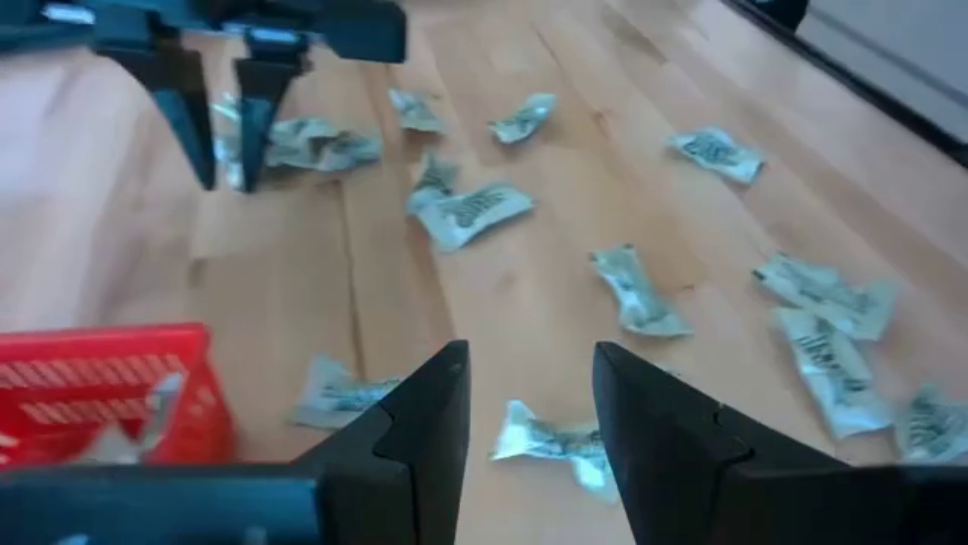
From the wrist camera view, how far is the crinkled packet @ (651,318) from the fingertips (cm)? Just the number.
13.2
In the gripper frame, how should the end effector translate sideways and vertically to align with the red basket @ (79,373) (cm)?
left by 16.4, then down by 4.1
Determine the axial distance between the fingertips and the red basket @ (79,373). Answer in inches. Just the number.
2.4
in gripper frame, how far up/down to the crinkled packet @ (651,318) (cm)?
down by 3.9
